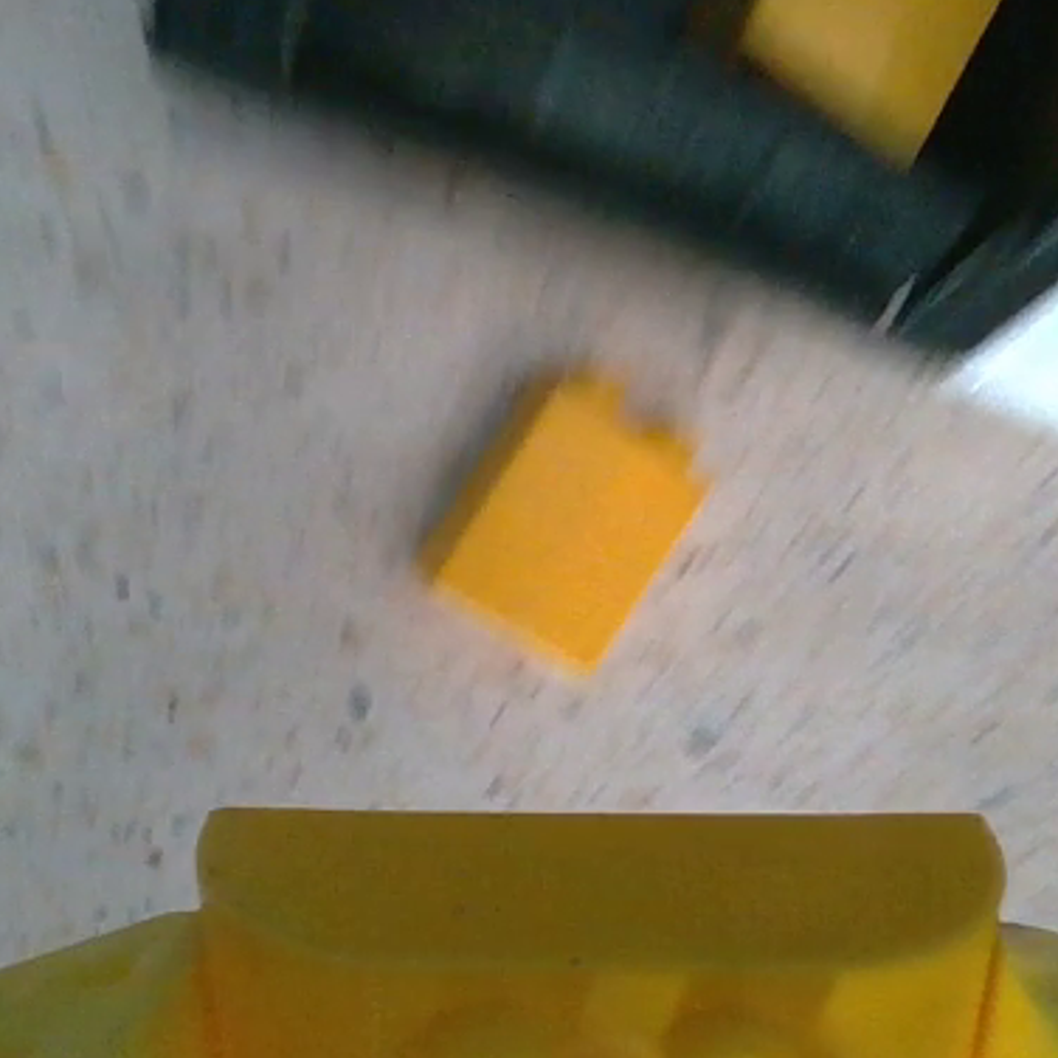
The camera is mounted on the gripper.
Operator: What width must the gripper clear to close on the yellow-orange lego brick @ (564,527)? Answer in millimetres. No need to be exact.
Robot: 32 mm
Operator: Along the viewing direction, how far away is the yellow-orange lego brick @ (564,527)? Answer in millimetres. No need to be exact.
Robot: 171 mm
